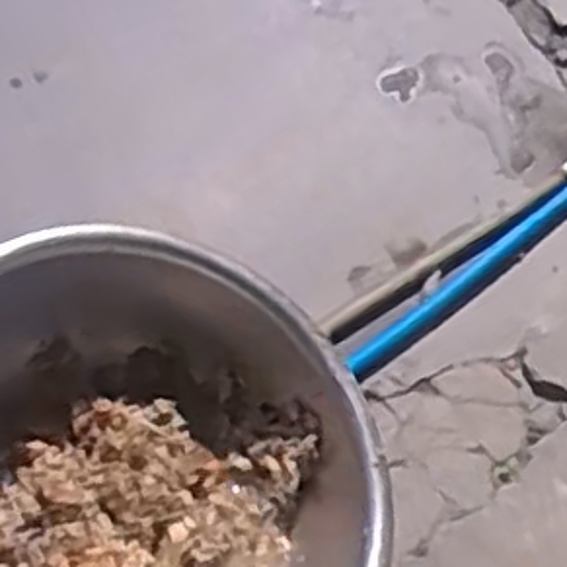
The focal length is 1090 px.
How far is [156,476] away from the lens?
0.689 m

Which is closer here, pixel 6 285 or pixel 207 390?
pixel 6 285

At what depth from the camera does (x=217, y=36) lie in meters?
1.955

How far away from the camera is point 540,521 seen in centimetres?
155.3

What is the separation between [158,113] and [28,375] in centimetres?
120.2

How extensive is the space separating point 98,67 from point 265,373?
1.283 meters

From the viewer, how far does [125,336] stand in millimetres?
744

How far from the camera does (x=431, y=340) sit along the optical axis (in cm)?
169.2

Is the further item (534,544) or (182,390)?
(534,544)

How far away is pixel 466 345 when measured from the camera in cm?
169.4

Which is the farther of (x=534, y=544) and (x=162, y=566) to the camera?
(x=534, y=544)

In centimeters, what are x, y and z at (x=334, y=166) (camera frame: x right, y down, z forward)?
(8.5, -19.7, 183.8)

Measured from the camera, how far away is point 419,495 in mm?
1562

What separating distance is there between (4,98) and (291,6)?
54.6cm

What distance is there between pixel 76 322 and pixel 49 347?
26 mm

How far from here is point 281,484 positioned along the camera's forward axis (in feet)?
2.407

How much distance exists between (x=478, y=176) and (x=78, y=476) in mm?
1260

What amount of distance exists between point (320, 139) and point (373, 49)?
22.4 cm

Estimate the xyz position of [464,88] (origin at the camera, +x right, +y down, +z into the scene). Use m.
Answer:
(0.316, -0.342, 1.912)

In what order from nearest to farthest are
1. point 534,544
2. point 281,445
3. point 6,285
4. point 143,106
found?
1. point 6,285
2. point 281,445
3. point 534,544
4. point 143,106

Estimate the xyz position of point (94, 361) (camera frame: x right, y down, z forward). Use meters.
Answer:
(-0.130, 0.053, 0.748)

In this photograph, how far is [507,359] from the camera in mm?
1683

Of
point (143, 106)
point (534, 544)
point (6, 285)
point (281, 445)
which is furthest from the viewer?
point (143, 106)
